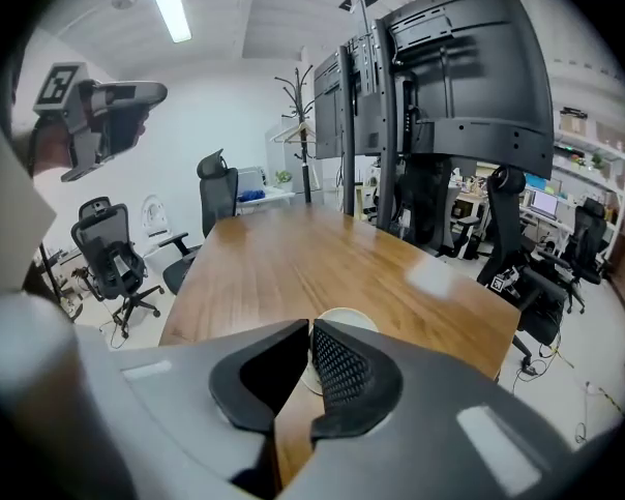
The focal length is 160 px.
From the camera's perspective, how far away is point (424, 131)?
1.089 ft

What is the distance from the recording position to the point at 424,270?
27.4 cm

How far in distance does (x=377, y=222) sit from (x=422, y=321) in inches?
15.14

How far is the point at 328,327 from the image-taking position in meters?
0.10

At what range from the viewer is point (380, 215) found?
1.593 feet

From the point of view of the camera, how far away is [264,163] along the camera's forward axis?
185.2 cm

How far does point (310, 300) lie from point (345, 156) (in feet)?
1.83

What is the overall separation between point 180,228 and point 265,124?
5.915 feet

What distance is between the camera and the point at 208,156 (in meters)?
0.82

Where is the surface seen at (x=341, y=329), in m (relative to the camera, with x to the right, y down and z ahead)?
(0.019, 0.052, 0.094)

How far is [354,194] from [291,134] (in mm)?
658

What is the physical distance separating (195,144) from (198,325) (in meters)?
2.31

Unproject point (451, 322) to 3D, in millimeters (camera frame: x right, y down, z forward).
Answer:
(199, 105, 166)

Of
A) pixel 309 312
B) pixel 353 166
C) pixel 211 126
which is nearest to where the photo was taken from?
pixel 309 312

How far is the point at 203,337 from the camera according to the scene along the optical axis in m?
0.18

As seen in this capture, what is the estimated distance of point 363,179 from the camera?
1.87 m

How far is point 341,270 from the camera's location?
0.30 m

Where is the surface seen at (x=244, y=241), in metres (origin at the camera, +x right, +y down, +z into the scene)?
(-0.214, -0.026, 0.468)

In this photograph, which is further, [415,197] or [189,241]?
[189,241]

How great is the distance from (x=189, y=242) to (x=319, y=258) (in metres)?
2.32

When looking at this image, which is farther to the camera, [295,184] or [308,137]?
[295,184]

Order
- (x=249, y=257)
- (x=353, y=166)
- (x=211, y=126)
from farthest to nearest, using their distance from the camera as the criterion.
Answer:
1. (x=211, y=126)
2. (x=353, y=166)
3. (x=249, y=257)

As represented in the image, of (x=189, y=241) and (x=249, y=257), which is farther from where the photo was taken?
(x=189, y=241)
